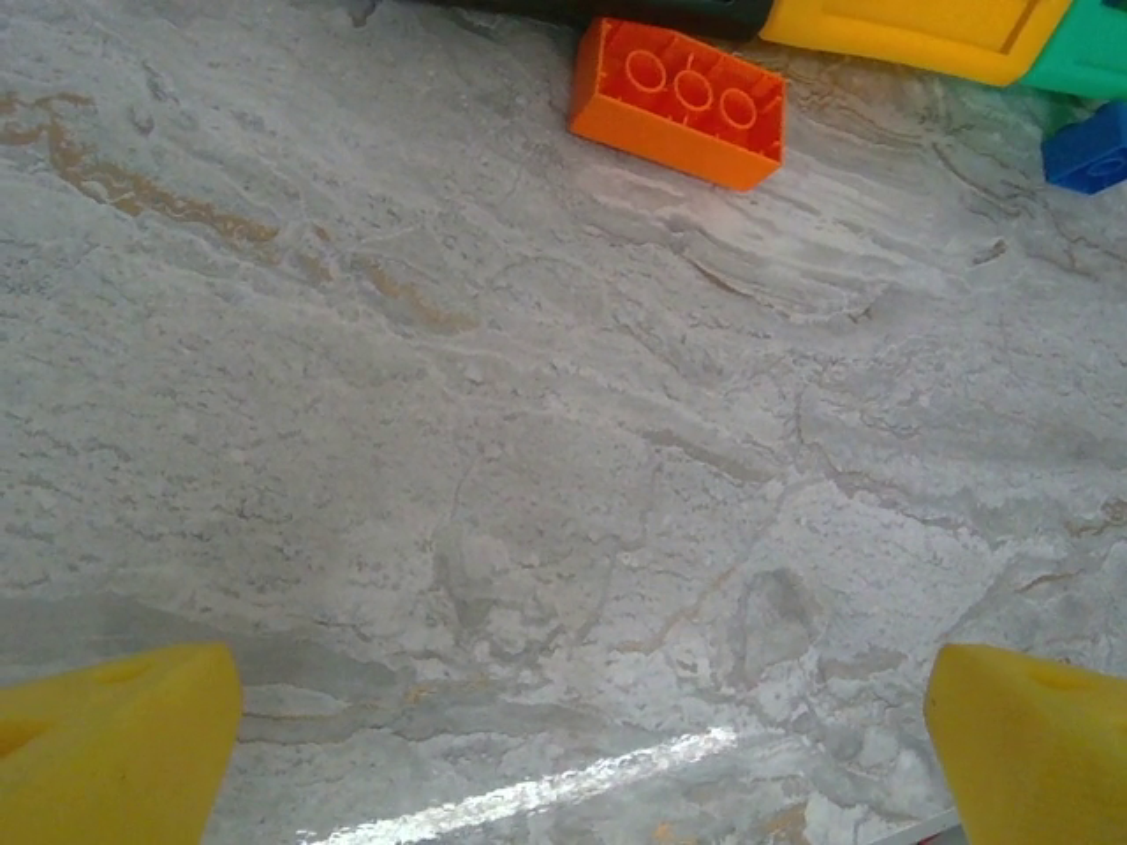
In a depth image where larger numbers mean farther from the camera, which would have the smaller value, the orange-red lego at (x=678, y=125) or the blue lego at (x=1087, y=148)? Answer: the orange-red lego
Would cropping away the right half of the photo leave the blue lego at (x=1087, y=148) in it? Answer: no
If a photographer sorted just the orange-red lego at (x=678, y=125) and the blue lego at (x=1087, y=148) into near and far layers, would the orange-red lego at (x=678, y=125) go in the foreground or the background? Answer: the foreground
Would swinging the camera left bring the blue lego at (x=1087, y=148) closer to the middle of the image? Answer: no
